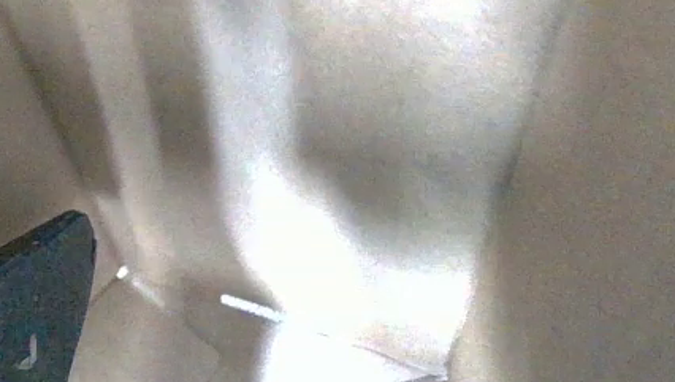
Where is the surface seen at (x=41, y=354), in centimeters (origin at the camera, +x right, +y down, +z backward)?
(-5.1, 2.8, -11.6)

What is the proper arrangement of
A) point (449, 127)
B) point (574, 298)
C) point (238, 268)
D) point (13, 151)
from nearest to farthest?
point (574, 298) < point (449, 127) < point (13, 151) < point (238, 268)

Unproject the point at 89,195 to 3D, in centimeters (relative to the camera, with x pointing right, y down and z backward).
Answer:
(-6.2, 0.1, -16.5)

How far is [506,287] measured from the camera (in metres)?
0.123

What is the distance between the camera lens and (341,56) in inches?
4.44

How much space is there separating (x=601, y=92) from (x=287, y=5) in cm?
4.8

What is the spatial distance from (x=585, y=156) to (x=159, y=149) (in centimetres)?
8.8

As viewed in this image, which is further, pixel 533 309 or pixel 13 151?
pixel 13 151

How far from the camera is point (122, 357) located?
177 millimetres

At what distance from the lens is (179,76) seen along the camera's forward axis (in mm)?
128

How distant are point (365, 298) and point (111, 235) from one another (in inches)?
2.72

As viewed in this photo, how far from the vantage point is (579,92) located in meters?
0.096

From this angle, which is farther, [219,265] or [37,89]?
[219,265]

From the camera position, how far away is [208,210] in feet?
0.517

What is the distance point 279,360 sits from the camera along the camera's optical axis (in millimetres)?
185

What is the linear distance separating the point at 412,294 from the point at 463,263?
0.058ft

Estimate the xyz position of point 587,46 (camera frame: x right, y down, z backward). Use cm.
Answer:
(3.3, -1.9, -9.3)

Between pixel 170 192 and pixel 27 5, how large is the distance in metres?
0.052

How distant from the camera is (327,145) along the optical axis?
12.9cm

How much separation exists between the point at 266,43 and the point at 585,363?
68 millimetres

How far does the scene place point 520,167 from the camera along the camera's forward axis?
0.385 ft

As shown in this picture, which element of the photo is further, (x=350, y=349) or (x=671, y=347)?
(x=350, y=349)

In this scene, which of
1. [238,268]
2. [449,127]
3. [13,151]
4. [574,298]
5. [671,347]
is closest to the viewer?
[671,347]
